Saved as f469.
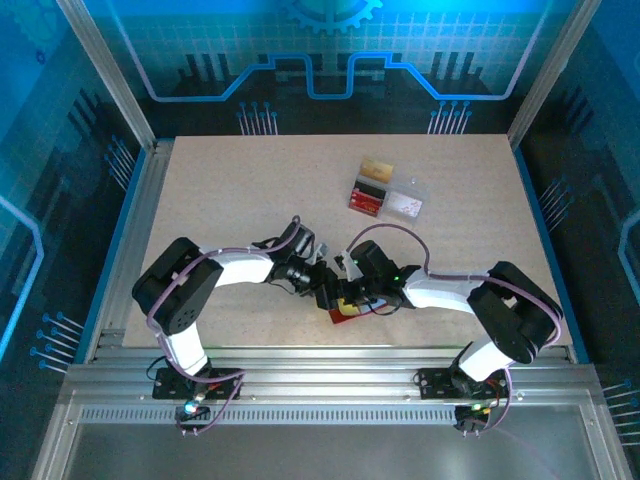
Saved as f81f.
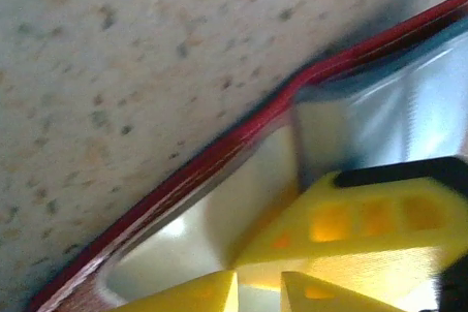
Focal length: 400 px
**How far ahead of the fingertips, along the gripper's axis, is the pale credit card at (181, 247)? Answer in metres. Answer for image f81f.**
0.009 m

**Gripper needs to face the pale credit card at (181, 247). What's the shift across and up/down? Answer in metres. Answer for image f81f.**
0.019 m left, then 0.004 m up

